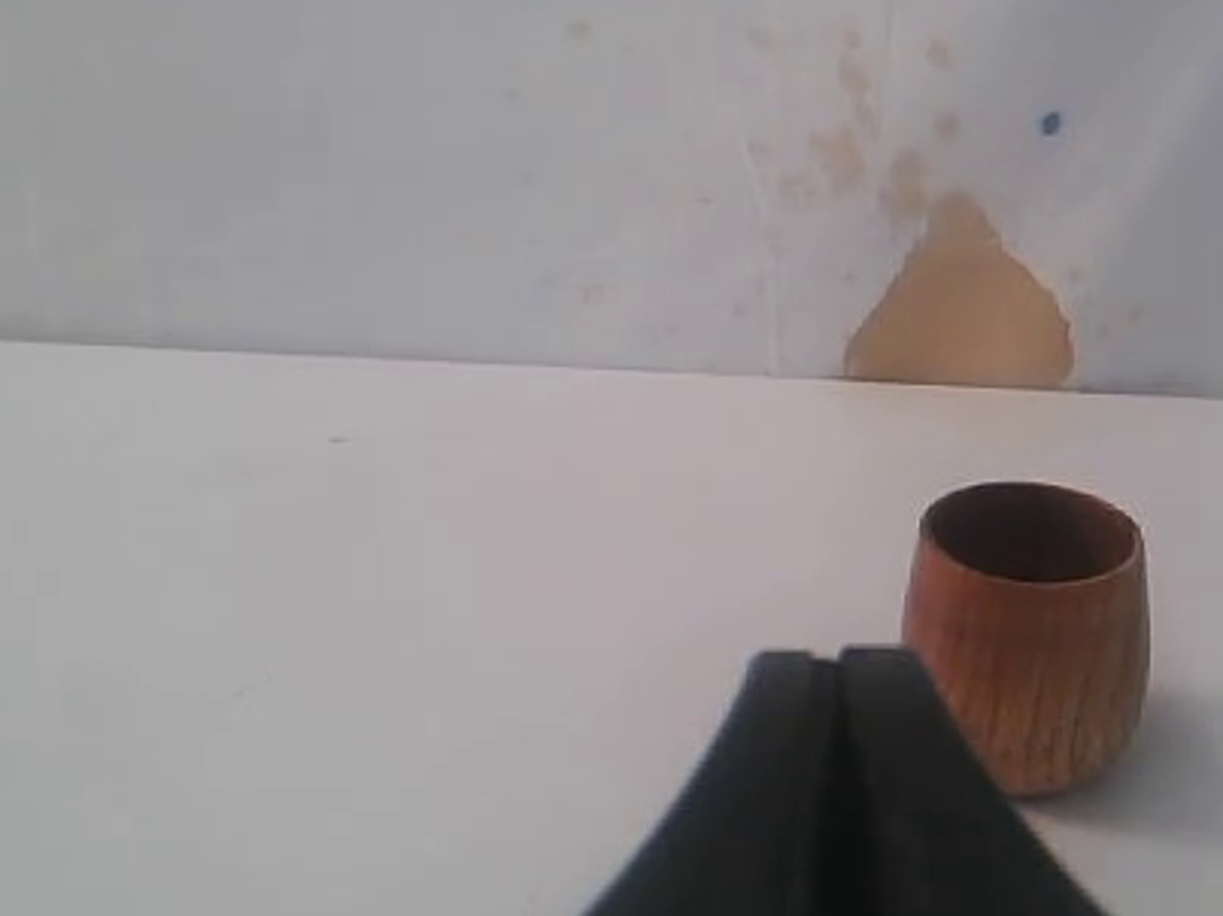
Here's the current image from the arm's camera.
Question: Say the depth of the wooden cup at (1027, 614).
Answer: 0.423 m.

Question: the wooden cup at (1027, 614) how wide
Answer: I'd say 0.072 m.

